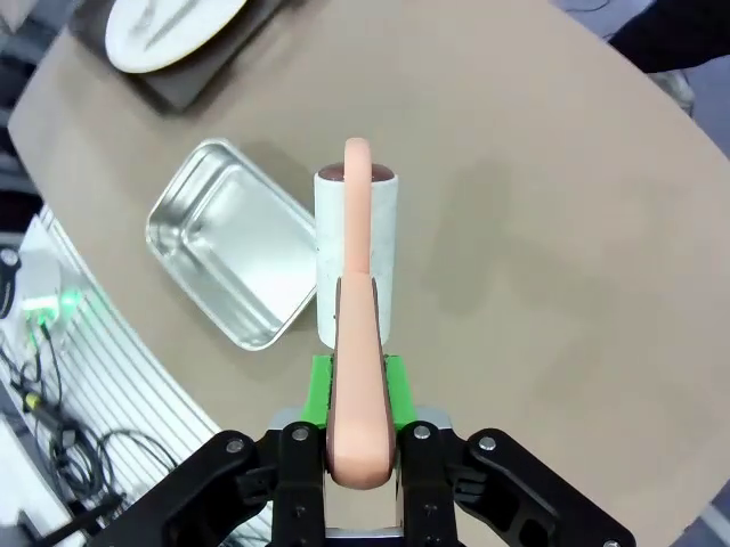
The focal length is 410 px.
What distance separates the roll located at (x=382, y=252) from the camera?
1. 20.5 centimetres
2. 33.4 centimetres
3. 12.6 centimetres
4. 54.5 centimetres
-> 1
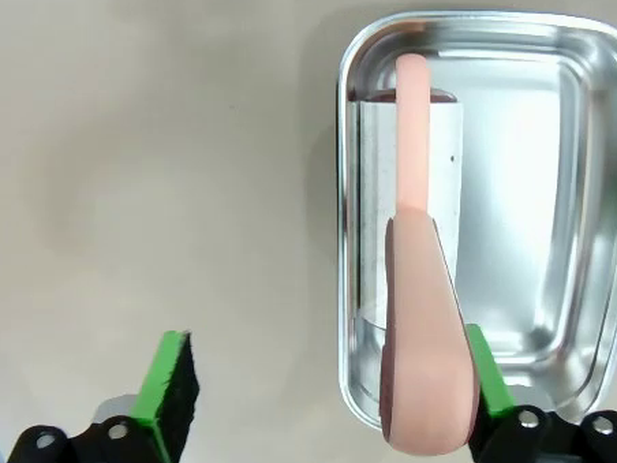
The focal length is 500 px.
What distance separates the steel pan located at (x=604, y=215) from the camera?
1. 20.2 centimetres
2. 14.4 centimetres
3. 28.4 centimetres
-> 1
